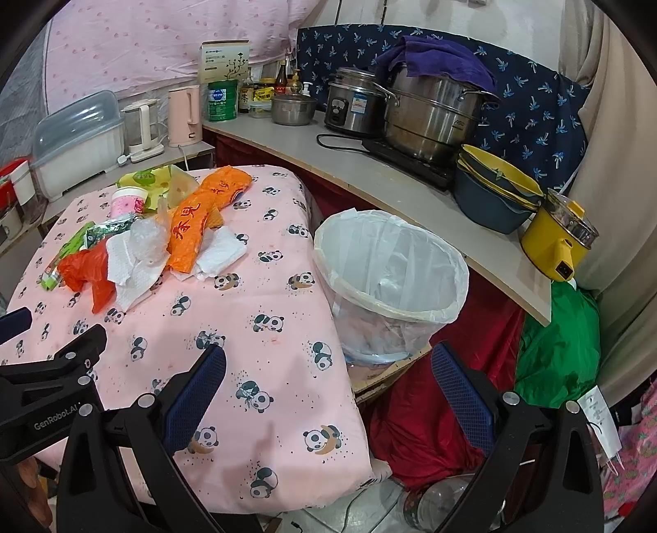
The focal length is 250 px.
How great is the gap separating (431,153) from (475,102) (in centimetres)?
20.2

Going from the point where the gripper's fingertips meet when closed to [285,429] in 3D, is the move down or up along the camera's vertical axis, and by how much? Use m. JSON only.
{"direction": "down", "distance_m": 0.109}

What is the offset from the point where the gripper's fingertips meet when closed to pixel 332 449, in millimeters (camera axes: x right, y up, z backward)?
(1, -128, -72)

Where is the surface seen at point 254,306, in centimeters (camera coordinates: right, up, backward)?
(-9.3, -3.8, -30.1)

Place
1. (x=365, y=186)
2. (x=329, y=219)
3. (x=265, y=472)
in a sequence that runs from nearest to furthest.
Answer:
(x=265, y=472) → (x=329, y=219) → (x=365, y=186)

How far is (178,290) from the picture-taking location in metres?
0.302

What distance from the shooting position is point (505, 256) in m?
0.443

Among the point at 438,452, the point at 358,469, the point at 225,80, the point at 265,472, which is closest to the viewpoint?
the point at 265,472

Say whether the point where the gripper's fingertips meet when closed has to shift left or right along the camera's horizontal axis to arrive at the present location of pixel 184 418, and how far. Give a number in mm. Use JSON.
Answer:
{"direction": "left", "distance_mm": 51}

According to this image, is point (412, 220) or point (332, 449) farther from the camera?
point (412, 220)

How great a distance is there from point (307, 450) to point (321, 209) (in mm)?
634

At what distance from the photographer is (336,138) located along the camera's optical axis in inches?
30.84

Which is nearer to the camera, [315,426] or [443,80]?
[315,426]

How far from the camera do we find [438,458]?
62.3cm

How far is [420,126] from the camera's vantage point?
55.0cm

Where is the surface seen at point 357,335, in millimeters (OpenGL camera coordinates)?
(38, -85, -354)

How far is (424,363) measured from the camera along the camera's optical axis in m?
0.653

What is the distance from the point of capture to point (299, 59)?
102.9cm

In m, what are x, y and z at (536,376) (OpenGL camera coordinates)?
(0.551, -0.271, -0.472)

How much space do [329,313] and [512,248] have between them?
0.462m

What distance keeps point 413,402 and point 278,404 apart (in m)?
0.622

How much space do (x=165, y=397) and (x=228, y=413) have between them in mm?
171

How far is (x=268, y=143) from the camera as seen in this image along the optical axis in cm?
66.7

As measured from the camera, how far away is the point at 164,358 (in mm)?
231

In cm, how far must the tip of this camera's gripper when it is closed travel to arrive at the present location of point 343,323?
21.7

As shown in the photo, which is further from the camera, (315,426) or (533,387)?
(533,387)

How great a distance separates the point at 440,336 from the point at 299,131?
2.633 feet
